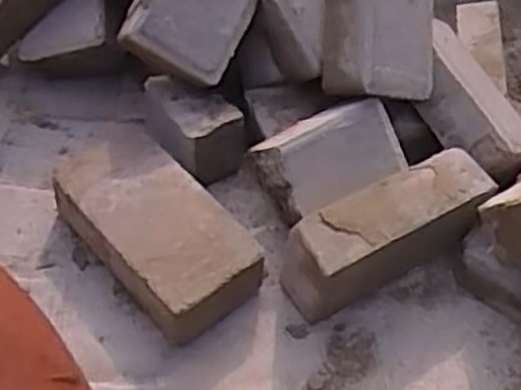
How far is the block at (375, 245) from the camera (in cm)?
79.1
